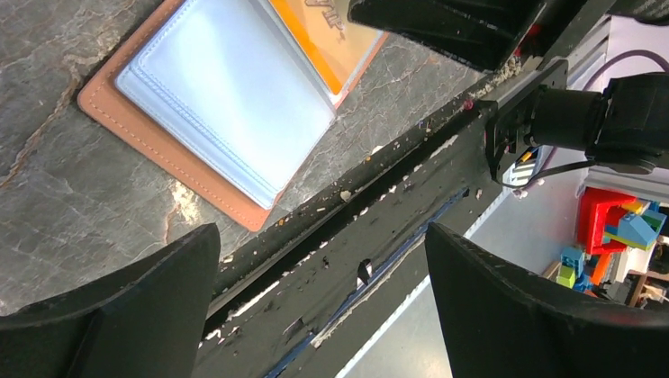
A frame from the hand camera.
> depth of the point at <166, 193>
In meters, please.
0.173 m.
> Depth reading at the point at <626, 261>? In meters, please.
1.184 m.
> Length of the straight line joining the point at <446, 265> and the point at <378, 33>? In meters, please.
0.162 m.
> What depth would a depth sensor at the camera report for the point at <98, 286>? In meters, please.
0.085 m.
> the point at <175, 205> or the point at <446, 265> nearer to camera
The point at <446, 265>.
